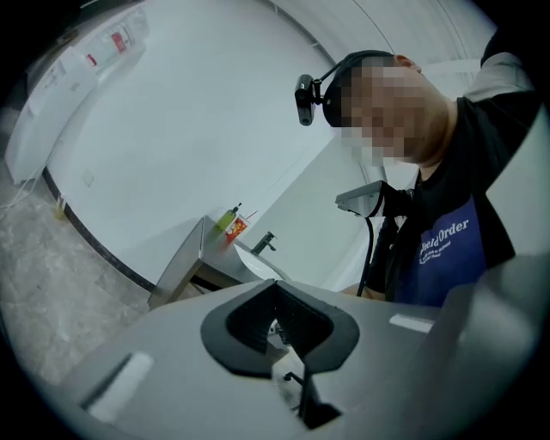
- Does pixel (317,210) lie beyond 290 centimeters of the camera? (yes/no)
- no
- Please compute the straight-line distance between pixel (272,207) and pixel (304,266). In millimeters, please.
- around 864 millimeters
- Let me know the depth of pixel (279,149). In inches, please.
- around 33.8 inches
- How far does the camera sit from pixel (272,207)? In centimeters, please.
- around 111.3 centimeters
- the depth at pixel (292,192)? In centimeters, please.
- around 116.7 centimeters
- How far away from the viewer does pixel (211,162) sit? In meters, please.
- around 0.691 meters
